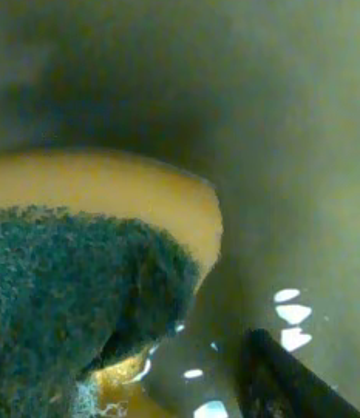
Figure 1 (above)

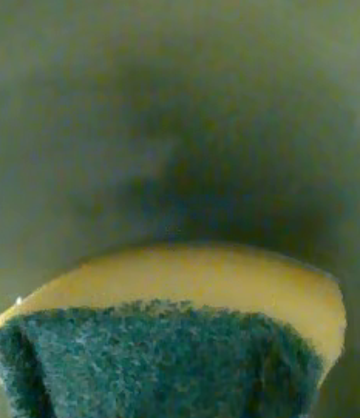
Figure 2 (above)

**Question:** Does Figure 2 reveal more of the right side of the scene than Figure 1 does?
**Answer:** no

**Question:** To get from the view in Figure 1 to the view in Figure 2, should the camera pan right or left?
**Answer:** left

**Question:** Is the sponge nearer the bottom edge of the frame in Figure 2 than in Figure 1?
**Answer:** yes

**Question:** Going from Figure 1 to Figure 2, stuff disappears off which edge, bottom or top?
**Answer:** bottom

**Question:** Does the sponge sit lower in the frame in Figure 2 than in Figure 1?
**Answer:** yes

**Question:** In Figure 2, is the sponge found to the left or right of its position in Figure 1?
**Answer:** right

